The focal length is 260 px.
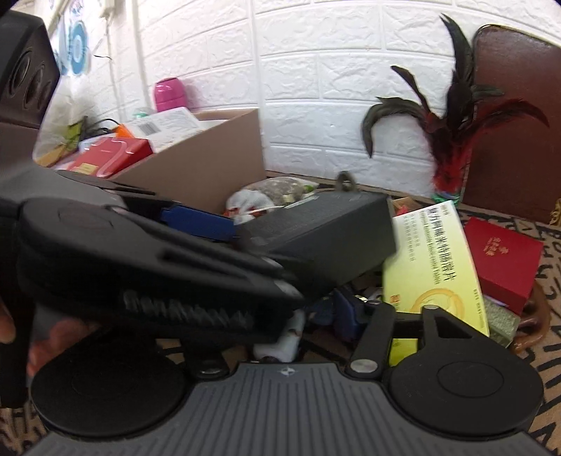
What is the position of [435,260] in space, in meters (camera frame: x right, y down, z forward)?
(0.101, 0.023, 0.159)

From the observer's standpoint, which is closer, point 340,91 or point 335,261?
point 335,261

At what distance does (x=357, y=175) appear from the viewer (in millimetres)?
390

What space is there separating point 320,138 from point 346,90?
87mm

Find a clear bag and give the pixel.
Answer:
(284, 189)

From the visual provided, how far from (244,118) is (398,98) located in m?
0.202

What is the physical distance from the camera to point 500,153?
24.4cm

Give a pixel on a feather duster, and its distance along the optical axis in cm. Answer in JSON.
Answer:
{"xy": [452, 140], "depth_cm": 26.2}

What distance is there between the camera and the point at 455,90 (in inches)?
9.58

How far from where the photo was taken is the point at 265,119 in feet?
1.358

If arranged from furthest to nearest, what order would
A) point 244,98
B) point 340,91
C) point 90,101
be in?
1. point 90,101
2. point 244,98
3. point 340,91

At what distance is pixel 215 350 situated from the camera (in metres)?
0.065

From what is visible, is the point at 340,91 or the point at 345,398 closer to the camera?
the point at 345,398

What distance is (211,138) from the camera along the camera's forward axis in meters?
0.250

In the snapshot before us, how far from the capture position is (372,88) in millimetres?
308

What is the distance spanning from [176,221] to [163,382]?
0.428 ft

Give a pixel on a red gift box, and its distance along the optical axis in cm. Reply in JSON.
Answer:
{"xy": [501, 260], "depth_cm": 14.9}

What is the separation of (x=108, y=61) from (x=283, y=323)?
842 mm

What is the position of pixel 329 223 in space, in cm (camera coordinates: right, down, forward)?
(2.3, -0.2, 14.7)

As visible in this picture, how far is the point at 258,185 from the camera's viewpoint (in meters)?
0.281
